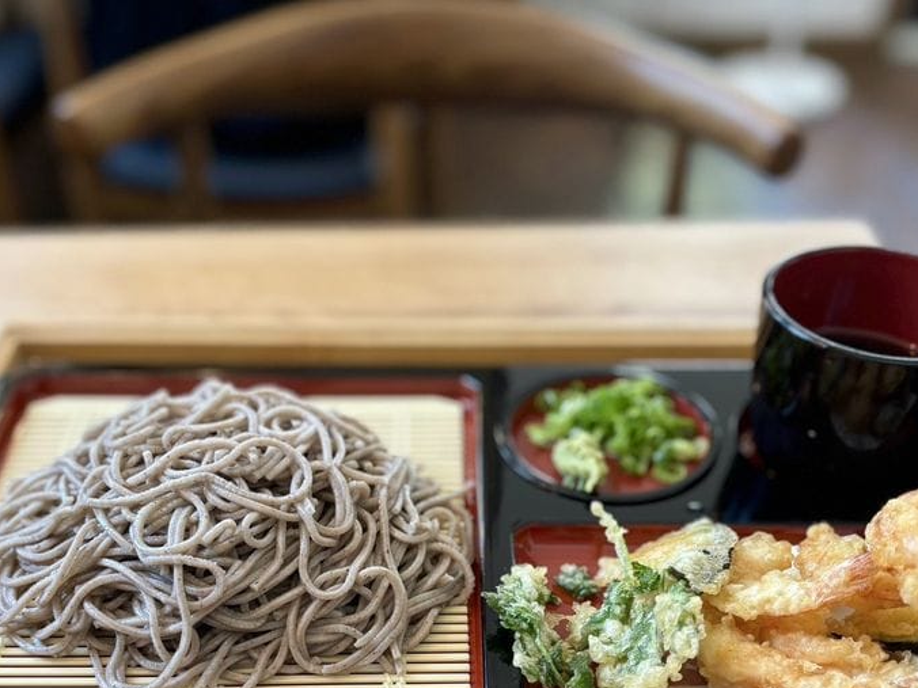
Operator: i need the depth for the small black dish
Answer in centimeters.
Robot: 60 centimeters
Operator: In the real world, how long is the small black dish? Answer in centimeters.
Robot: 8 centimeters
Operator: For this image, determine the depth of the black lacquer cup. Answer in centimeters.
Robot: 54 centimeters
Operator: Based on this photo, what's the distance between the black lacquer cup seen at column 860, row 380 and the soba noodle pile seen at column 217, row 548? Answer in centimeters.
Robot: 22 centimeters
